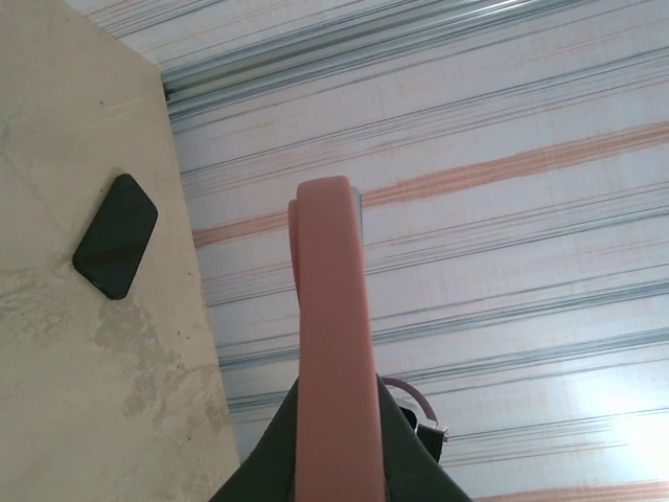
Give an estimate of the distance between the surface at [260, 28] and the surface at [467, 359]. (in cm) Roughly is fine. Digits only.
60
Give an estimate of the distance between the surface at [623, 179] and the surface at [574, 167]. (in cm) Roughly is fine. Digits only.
7
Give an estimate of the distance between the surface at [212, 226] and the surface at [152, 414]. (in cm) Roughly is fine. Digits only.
33
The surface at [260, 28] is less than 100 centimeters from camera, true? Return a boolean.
true
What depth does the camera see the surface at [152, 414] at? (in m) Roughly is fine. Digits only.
0.47
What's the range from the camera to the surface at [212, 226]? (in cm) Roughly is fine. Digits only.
71
